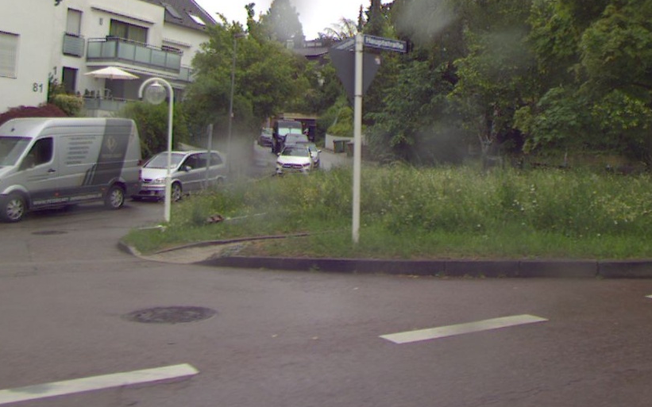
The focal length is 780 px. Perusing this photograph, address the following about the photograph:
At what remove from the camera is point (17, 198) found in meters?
19.9

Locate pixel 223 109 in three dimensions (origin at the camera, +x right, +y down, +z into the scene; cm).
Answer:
(-495, -434, 3722)

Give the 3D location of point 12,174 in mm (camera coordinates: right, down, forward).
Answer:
(-7995, -725, 19839)

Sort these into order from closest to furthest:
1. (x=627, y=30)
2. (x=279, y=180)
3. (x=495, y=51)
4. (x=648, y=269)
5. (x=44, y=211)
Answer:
(x=648, y=269) → (x=627, y=30) → (x=279, y=180) → (x=44, y=211) → (x=495, y=51)

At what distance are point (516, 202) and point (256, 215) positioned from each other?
5.64 meters

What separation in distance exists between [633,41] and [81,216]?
1389 centimetres

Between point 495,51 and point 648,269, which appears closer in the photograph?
point 648,269

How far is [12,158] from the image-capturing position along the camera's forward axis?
64.9ft

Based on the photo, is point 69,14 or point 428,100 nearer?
point 428,100

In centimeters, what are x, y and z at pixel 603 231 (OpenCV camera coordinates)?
(317, 29, 906)

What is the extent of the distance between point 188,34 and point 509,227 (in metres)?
44.3

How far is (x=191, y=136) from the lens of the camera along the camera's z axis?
36.9 m

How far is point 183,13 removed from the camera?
50928 mm

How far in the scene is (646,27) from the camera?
10225mm

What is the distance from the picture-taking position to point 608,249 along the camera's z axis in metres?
8.44

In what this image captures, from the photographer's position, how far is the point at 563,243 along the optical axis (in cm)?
873

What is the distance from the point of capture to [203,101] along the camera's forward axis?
37.5 meters

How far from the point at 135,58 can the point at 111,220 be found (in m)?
22.2

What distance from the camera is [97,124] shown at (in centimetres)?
2233

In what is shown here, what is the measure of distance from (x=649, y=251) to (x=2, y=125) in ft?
56.8

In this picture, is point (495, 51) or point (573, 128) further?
point (495, 51)

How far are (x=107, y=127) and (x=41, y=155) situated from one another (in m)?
2.69

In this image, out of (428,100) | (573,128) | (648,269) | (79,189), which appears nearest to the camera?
(648,269)
